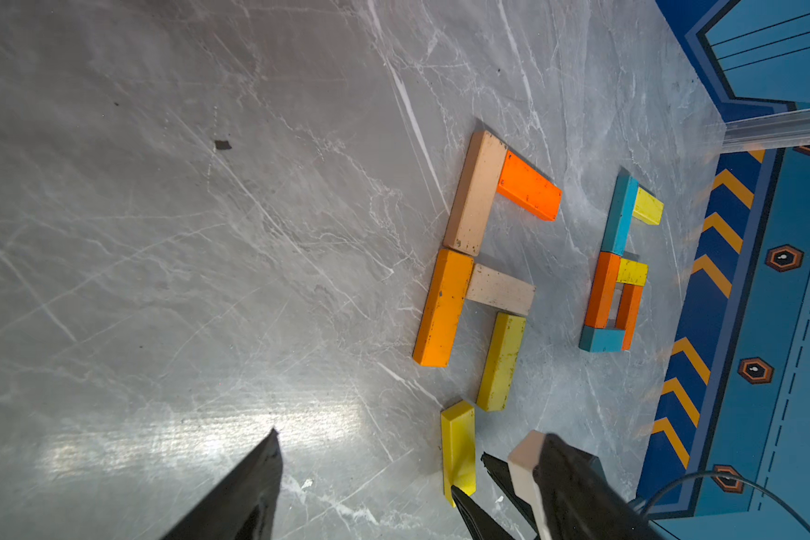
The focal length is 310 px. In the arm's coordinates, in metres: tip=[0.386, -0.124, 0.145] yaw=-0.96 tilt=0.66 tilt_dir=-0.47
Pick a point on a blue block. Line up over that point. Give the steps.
Blue block: pixel (626, 185)
Spot straight below the gripper: (300, 329)
Gap right in the image ~ 0.392 m
Gap up in the image ~ 0.101 m
Image right, in the arm's axes = (cos(yaw), sin(yaw)) = (cos(-0.96), sin(-0.96)) = (0.574, -0.819)
Image up, in the arm's axes = (-sin(yaw), cos(yaw)) = (0.819, 0.574)
Move = gap right * image right + gap up * image up = 0.392 * (0.574, -0.819) + 0.101 * (0.819, 0.574) = (0.308, -0.263) m
Goal = tip + move = (0.386, -0.124) + (0.308, -0.263) = (0.694, -0.387) m
Distance to move = sqrt(0.308**2 + (-0.263)**2) = 0.405 m
Lined up already (within 0.02 m)? 0.405 >= 0.02, so no
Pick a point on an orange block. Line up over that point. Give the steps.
Orange block: pixel (530, 191)
Spot straight below the gripper: (300, 329)
Gap right in the image ~ 0.202 m
Gap up in the image ~ 0.087 m
Image right, in the arm's axes = (cos(yaw), sin(yaw)) = (cos(-0.96), sin(-0.96)) = (0.574, -0.819)
Image up, in the arm's axes = (-sin(yaw), cos(yaw)) = (0.819, 0.574)
Move = gap right * image right + gap up * image up = 0.202 * (0.574, -0.819) + 0.087 * (0.819, 0.574) = (0.187, -0.116) m
Goal = tip + move = (0.386, -0.124) + (0.187, -0.116) = (0.573, -0.240) m
Distance to move = sqrt(0.187**2 + (-0.116)**2) = 0.220 m
Lined up already (within 0.02 m)? 0.220 >= 0.02, so no
